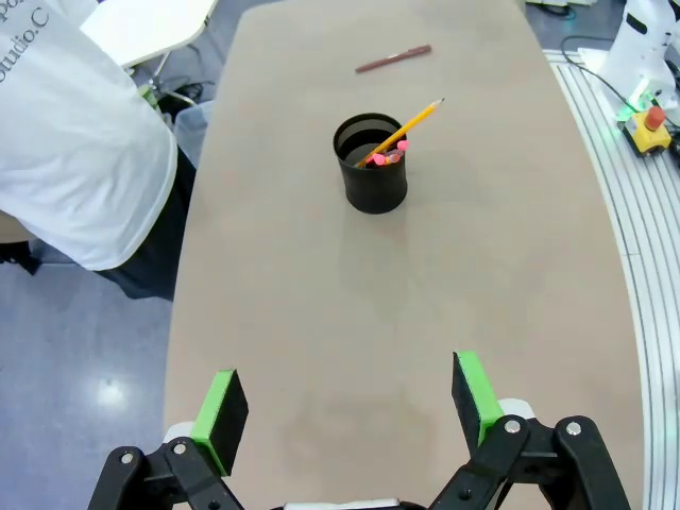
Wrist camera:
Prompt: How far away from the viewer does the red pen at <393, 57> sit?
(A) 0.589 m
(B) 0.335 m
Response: (A)

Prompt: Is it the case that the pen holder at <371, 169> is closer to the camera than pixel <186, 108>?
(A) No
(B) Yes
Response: (B)

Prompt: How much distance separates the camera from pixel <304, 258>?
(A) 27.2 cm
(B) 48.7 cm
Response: (B)

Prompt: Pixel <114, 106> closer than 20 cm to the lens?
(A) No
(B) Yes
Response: (A)

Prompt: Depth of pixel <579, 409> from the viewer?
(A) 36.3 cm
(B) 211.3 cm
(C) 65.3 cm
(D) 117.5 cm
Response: (A)

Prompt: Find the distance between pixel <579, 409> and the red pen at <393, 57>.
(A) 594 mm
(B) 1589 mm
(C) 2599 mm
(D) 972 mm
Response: (A)

